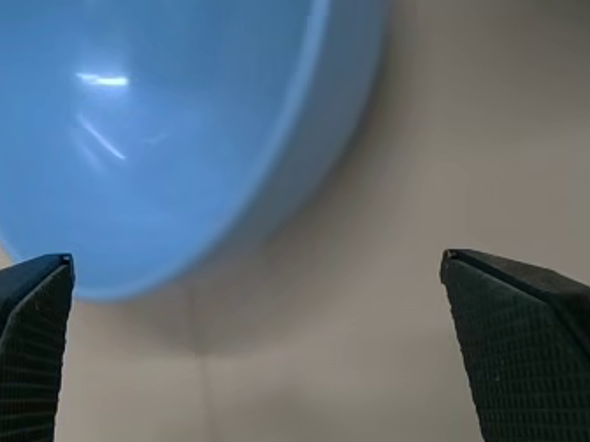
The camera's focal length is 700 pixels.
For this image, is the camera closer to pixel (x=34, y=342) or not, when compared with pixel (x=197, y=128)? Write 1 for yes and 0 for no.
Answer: 1
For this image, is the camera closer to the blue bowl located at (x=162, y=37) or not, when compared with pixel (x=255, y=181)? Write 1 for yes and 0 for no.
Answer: 0
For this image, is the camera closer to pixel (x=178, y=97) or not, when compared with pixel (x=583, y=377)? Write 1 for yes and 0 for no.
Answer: 0
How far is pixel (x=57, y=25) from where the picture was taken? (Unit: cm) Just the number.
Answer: 22.8
